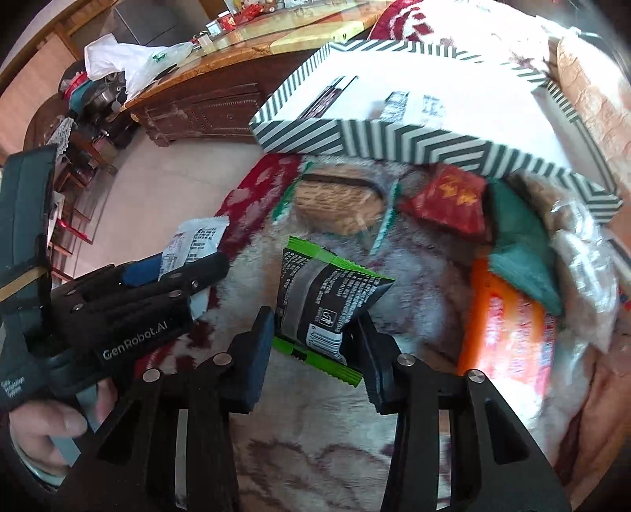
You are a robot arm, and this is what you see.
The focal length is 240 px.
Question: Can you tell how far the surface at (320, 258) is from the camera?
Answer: Roughly 11.9cm from the viewpoint.

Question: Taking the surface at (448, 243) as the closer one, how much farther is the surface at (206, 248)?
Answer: The surface at (206, 248) is 2.7cm farther back.

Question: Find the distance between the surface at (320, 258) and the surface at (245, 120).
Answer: Estimated: 78.2cm.

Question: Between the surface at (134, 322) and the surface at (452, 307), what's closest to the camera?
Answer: The surface at (134, 322) is in front.

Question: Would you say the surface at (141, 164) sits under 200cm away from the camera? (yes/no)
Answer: yes

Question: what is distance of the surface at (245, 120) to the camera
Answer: Maybe 70.6cm.

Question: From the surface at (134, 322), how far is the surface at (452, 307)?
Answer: Straight line: 14.9cm.

